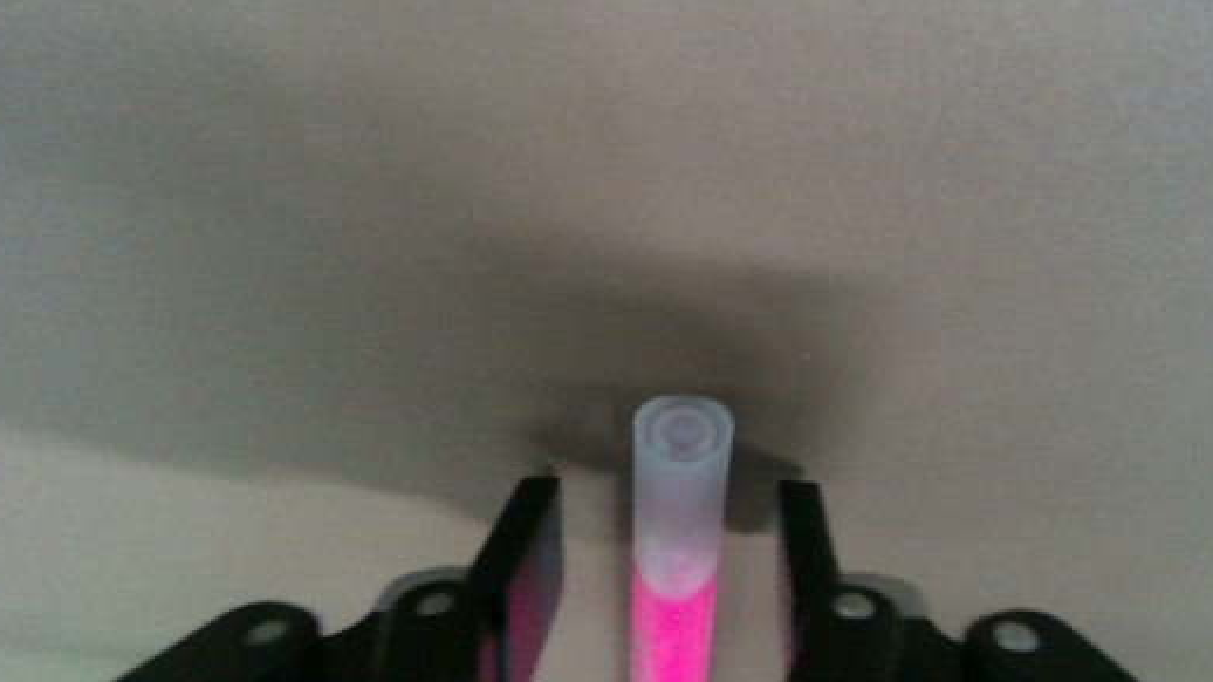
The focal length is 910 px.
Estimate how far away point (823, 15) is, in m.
0.109
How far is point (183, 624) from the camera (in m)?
0.191
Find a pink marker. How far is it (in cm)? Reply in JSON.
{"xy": [682, 434], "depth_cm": 14.4}
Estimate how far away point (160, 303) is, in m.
0.137
